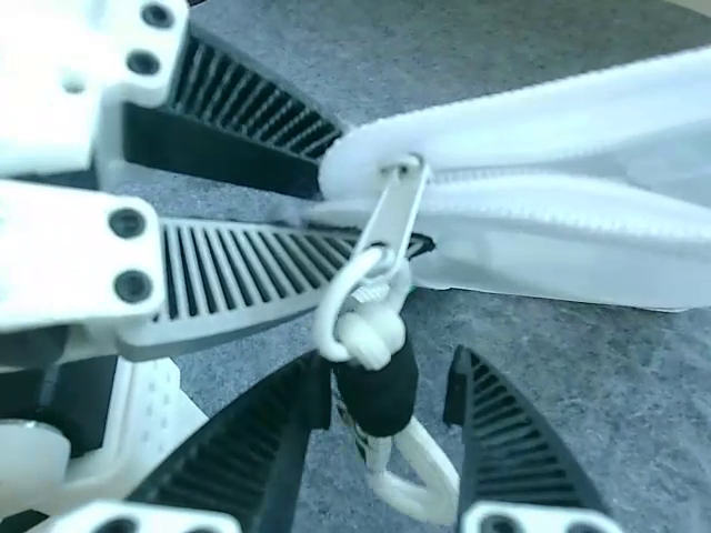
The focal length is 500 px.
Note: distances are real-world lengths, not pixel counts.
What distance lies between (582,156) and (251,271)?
62mm

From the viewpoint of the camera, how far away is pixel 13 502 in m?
0.123

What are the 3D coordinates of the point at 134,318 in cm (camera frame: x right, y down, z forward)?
(-3.7, 0.8, 7.9)

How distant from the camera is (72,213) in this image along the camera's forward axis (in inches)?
2.94

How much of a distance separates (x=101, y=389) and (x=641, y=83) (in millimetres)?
153

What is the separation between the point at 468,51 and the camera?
44.1 centimetres

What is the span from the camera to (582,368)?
0.808ft

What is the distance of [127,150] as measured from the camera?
0.100 meters

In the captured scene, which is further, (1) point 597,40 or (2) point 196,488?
(1) point 597,40

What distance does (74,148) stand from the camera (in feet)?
0.255

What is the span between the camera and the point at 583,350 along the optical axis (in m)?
0.252

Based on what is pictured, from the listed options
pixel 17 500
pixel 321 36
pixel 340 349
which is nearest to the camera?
pixel 340 349

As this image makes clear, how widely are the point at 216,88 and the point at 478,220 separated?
5.8cm

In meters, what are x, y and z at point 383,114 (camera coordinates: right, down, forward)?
(0.012, -0.121, 0.398)

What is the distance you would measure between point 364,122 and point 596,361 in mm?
245

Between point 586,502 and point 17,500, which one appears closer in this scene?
point 586,502

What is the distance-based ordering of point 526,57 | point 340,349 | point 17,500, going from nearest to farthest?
point 340,349 < point 17,500 < point 526,57

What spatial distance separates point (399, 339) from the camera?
0.335ft

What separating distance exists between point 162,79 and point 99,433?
4.19 inches

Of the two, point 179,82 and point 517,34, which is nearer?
point 179,82

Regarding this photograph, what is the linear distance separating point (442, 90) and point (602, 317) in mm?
233

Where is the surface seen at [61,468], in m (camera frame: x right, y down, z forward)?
(-0.080, 0.052, 0.130)

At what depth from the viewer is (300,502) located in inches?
8.77
